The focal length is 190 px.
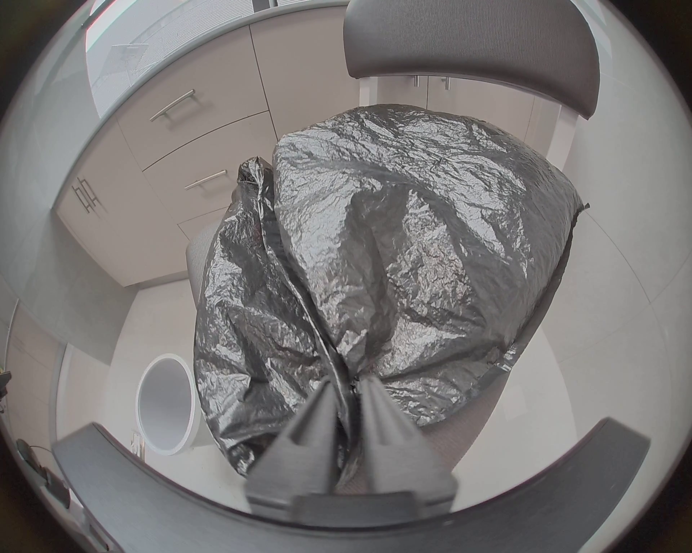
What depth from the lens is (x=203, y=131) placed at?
1.029 feet

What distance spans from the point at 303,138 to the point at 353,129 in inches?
2.60

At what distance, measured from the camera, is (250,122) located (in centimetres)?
33.1

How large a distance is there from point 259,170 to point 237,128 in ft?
0.887

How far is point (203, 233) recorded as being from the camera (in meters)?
0.208

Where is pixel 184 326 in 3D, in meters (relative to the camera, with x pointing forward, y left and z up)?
(0.631, 0.688, -0.212)

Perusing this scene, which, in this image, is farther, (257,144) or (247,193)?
(257,144)

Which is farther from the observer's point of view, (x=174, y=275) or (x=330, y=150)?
(x=174, y=275)

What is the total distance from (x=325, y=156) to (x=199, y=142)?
1.427 feet

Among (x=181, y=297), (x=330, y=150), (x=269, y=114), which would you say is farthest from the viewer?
(x=181, y=297)

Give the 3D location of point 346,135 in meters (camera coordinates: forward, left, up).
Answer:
(0.198, -0.001, 0.175)

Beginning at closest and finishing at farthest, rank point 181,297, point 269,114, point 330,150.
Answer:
point 330,150, point 269,114, point 181,297

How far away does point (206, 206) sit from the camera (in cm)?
48.0

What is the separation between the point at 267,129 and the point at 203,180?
0.239m

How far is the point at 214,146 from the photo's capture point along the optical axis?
1.156ft

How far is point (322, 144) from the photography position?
19.2cm

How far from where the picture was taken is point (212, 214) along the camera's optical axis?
50.3 centimetres

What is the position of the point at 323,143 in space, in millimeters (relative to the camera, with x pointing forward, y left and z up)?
(193, 26, 158)

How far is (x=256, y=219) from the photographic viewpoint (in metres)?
0.173

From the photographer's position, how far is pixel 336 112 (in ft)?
1.125

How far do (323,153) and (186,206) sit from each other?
0.564 m

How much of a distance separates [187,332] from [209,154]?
670 millimetres
